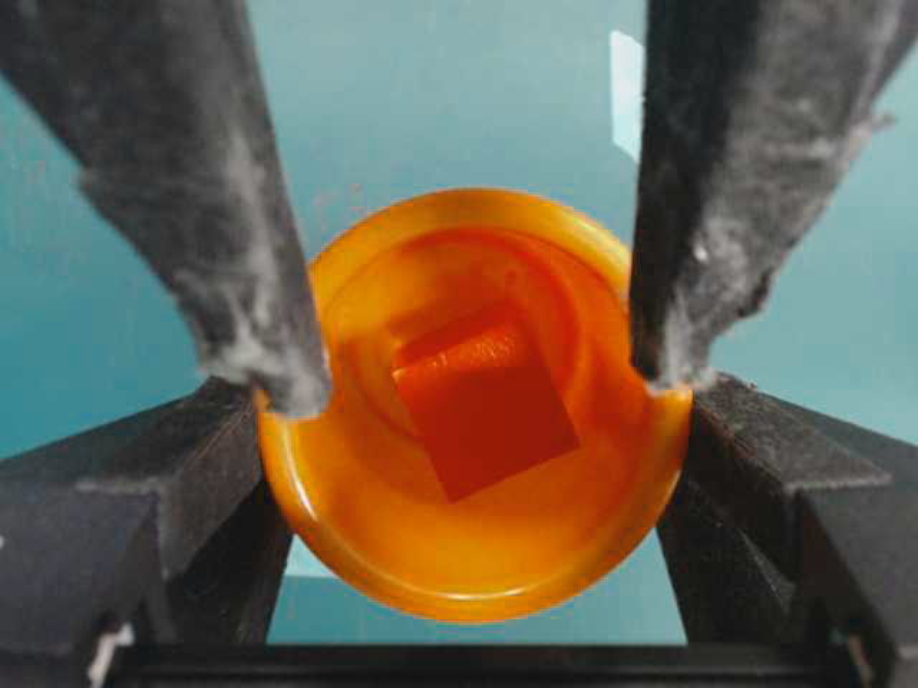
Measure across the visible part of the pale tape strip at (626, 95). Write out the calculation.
Actual size ≈ 3.5 cm
Edge pixels: (626, 35), (626, 152)
Size in the image = 152 - 35 = 117 px
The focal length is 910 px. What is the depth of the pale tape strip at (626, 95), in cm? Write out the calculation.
Distance from the camera = focal length × actual size / size in the image = 910 × 3.5 / 117 = 27.2 cm
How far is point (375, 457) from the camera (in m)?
0.128
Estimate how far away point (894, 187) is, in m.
0.268
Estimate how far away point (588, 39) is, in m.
0.265
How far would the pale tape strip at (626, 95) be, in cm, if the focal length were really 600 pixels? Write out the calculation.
Distance from the camera = focal length × actual size / size in the image = 600 × 3.5 / 117 = 17.9 cm
